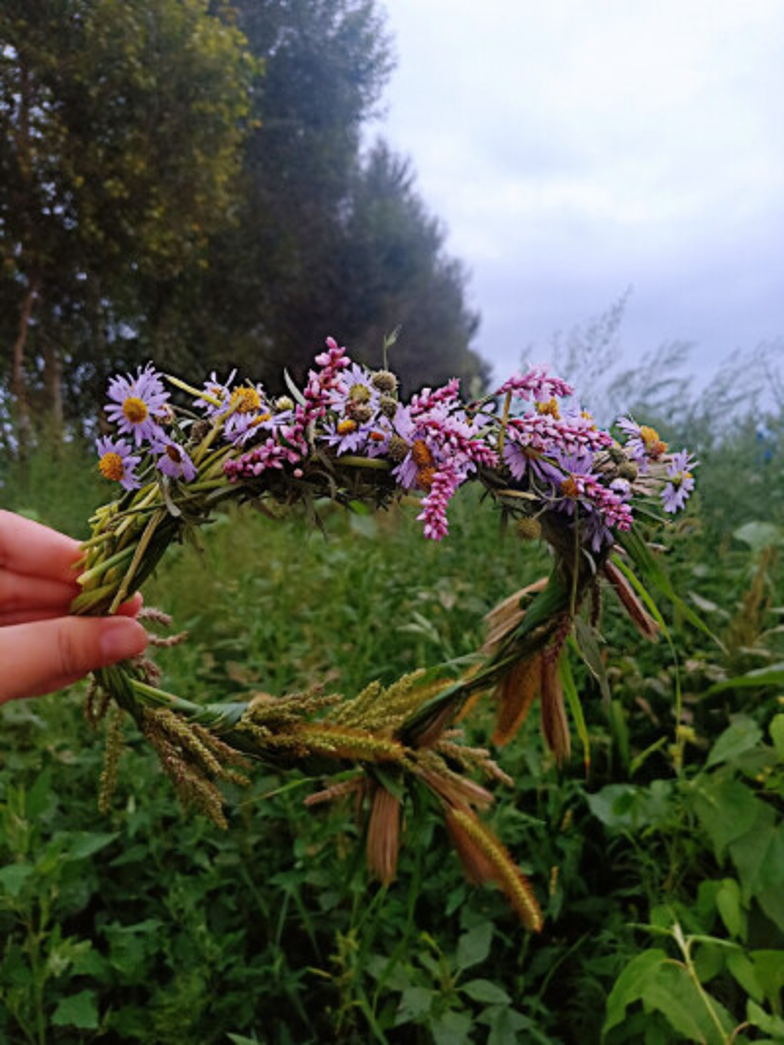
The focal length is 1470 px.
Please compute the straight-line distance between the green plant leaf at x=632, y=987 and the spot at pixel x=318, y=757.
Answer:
The distance is about 26.1 centimetres.
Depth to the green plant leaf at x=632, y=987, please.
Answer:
Around 89.8 centimetres.
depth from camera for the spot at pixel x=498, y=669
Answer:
Around 80.8 centimetres.
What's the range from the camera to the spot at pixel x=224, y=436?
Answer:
It's about 73.9 centimetres away.
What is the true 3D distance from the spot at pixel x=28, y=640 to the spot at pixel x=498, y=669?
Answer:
About 25.2 centimetres, straight-line.
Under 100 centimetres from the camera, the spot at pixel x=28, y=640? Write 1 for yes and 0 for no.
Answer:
1
